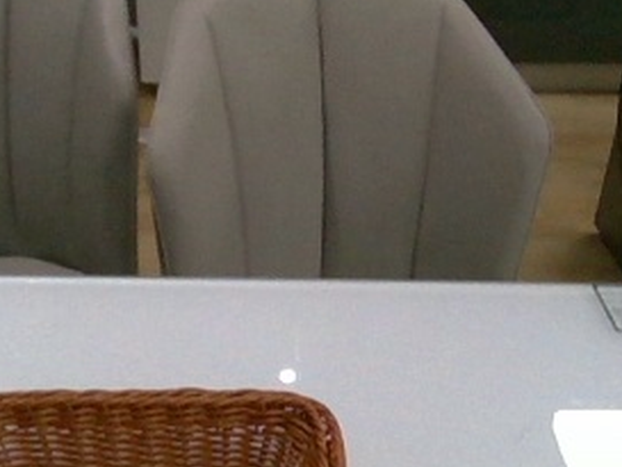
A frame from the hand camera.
Query: Which sits further from the lens, pixel (74, 67) or pixel (226, 456)?
Result: pixel (74, 67)
Query: what depth is pixel (213, 126) at
I need it in cm. No need to be exact.
Result: 100 cm from the camera.
Query: How far is it from pixel (213, 126) over to pixel (477, 130)? I need it in cm. No need to be exact.
Result: They're about 29 cm apart.
Query: Quick check: how far is pixel (74, 67) from pixel (226, 456)? I need it in cm. No need to be exact.
Result: About 74 cm, straight-line.
